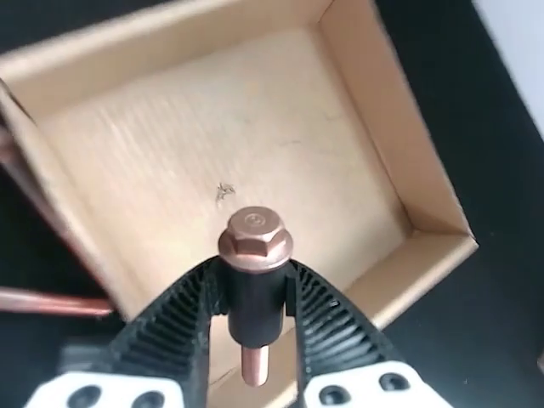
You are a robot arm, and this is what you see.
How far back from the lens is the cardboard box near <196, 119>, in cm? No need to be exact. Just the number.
20

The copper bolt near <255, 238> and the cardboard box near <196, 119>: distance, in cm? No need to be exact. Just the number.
11

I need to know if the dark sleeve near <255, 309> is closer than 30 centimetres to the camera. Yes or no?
Yes.

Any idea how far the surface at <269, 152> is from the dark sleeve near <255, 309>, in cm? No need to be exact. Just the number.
12

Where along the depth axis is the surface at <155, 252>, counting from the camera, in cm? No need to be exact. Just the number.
19

